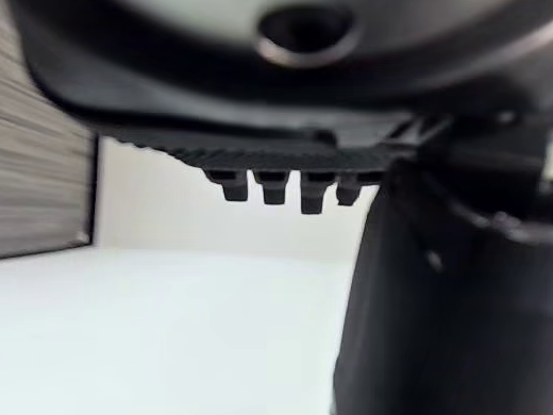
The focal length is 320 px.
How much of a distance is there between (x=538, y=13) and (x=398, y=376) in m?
0.059

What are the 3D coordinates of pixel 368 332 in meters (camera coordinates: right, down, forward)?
(0.018, 0.025, 0.062)

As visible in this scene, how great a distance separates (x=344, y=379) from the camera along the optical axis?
0.244 feet

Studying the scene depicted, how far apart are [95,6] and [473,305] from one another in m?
0.067

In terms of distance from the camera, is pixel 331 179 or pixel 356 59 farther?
pixel 331 179

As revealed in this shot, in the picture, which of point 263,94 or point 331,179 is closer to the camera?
point 263,94

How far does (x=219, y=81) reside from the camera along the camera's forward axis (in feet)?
0.150

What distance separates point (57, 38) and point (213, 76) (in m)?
0.022

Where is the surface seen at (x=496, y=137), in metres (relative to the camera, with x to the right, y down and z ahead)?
(0.035, -0.011, 0.050)

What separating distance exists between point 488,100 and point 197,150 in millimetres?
52

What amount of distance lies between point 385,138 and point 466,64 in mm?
15

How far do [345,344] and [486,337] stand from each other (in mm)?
36

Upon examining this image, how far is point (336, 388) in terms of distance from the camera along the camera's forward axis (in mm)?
83

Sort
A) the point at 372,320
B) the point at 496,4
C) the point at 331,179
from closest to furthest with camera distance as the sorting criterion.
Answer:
the point at 496,4
the point at 372,320
the point at 331,179

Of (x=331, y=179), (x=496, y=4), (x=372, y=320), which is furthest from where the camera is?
(x=331, y=179)

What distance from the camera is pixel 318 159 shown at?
0.067m

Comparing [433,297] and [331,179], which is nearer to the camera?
[433,297]

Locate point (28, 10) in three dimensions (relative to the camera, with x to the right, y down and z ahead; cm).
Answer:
(-3.3, -2.6, 4.2)

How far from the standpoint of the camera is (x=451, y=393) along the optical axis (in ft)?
0.165

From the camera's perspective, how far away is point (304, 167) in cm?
7.7

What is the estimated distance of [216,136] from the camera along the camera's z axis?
5.4 centimetres

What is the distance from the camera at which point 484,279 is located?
0.045m

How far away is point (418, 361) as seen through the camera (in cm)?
5.3
